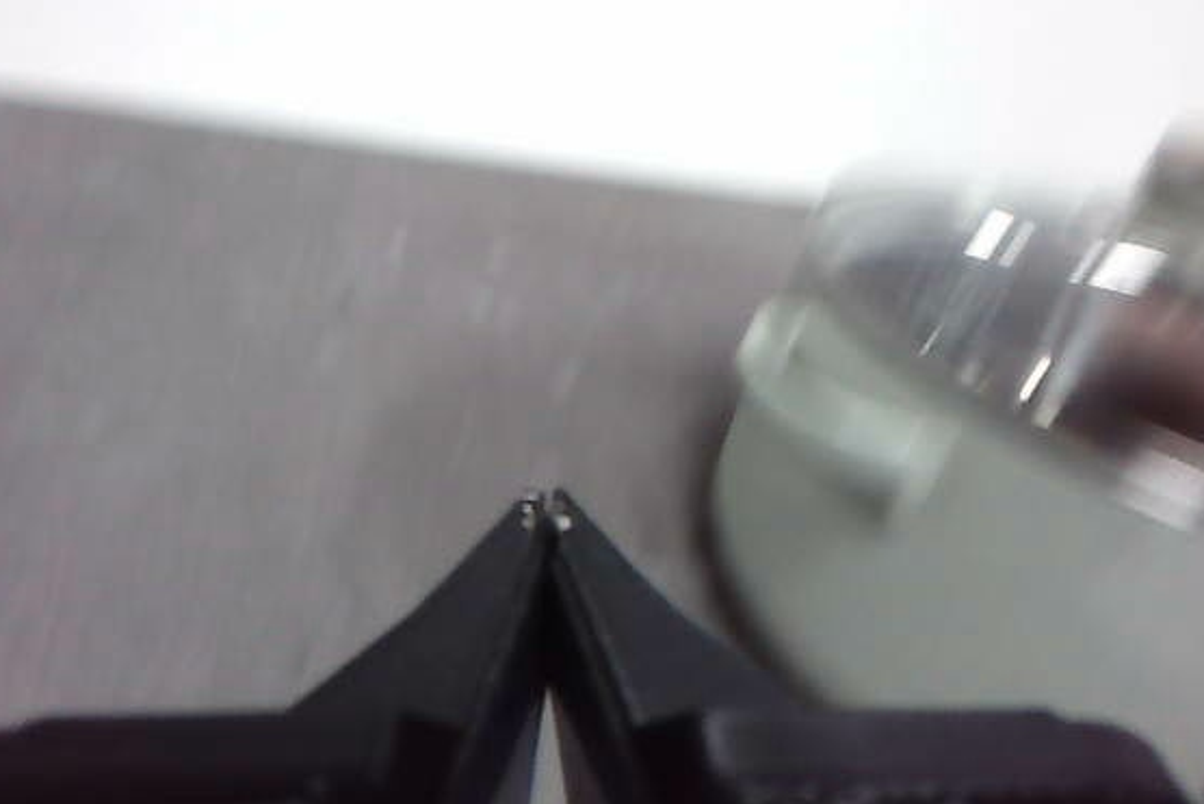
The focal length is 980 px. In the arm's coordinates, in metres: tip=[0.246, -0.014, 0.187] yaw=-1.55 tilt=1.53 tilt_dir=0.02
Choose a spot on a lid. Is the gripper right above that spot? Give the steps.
Lid: at (1059, 306)
Spot straight below the gripper: below the picture
Error right in the picture ~ 0.228 m
Error up in the picture ~ 0.276 m
Picture right, in the arm's axes = (cos(yaw), sin(yaw)) = (cos(-1.55), sin(-1.55)) = (0.021, -1.000)
Picture up, in the arm's axes = (-sin(yaw), cos(yaw)) = (1.000, 0.021)
Move = error right * picture right + error up * picture up = 0.228 * (0.021, -1.000) + 0.276 * (1.000, 0.021) = (0.281, -0.222) m
New position = tip + move = (0.246, -0.014) + (0.281, -0.222) = (0.527, -0.236) m
Distance to move = sqrt(0.281**2 + (-0.222)**2) = 0.358 m
Lined up (within 0.02 m)? 0.358 >= 0.02, so no
